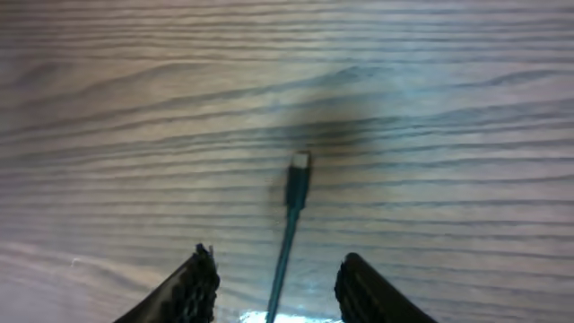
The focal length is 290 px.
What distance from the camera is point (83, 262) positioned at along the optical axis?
0.599 feet

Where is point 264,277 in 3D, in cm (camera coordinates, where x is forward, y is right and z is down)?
(15.9, -1.1, 6.4)

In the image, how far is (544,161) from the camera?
0.13m

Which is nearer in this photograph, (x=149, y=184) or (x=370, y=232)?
(x=370, y=232)

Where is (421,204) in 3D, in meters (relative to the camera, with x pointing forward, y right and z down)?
(0.140, 0.066, 0.021)

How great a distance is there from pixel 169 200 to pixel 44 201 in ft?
0.30

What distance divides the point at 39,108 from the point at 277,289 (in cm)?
18.3

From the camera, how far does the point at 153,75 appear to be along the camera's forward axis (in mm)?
162

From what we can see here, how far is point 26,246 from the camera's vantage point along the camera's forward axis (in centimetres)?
19.1

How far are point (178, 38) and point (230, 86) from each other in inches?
1.59

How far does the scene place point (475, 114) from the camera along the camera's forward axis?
0.432 feet

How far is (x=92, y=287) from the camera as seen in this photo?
0.18 metres

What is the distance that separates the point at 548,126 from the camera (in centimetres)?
12.6

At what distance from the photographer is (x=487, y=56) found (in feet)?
0.42

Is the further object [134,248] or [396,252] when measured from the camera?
[134,248]

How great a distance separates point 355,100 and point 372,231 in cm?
6.5

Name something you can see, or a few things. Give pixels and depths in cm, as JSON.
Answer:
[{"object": "wooden table", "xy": [108, 108], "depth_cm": 16.9}, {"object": "charger", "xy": [285, 247], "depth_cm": 15.5}]

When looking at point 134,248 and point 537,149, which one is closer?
point 537,149
